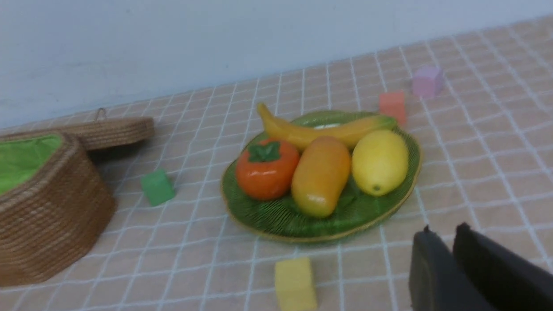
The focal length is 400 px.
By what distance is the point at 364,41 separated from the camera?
81.1cm

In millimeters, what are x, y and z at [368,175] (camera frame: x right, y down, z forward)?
(106, 23, 461)

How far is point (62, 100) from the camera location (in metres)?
0.965

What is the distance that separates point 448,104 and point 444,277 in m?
0.585

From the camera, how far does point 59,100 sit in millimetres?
966

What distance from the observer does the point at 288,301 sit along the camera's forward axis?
1.246ft

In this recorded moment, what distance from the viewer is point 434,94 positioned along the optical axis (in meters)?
0.637

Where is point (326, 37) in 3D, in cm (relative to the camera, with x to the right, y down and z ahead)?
(10.2, -23.8, 81.5)

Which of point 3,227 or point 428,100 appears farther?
point 428,100

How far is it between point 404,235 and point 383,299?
0.273 feet

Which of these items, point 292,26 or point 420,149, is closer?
point 420,149

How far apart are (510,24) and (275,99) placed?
47.5 centimetres

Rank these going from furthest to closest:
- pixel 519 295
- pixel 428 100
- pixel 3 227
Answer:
pixel 428 100, pixel 3 227, pixel 519 295

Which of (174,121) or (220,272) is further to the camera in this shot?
(174,121)

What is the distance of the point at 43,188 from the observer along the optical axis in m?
0.472

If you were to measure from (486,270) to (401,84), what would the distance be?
647mm

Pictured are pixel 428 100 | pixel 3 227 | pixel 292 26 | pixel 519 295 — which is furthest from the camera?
pixel 292 26

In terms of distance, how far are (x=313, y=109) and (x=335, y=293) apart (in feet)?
1.226

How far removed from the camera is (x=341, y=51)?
2.718 feet

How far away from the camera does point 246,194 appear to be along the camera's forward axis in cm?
53.7

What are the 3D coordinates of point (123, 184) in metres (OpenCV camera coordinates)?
(-0.248, 0.048, 0.660)

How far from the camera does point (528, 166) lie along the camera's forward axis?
47.0 cm

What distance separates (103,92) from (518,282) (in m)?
0.987
